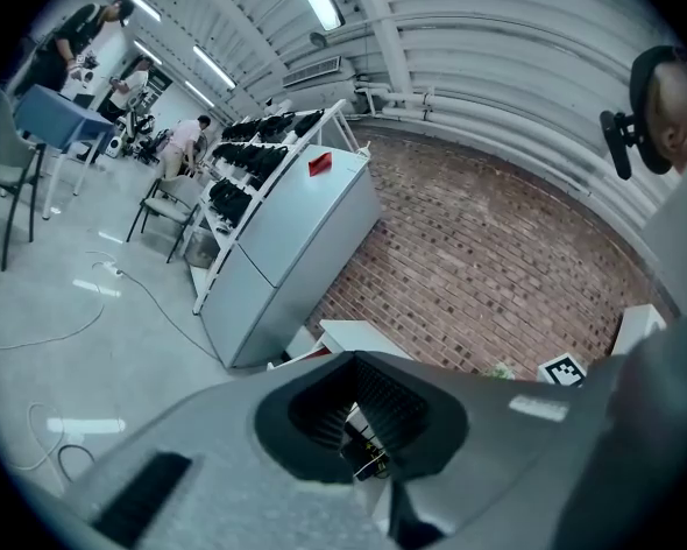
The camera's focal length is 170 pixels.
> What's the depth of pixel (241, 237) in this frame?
108.6 cm
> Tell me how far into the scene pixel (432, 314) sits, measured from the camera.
106.7 cm
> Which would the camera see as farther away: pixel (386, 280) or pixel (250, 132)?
Pixel (250, 132)
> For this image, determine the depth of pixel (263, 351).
115.2 cm
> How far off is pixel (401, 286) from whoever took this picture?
119.8 cm
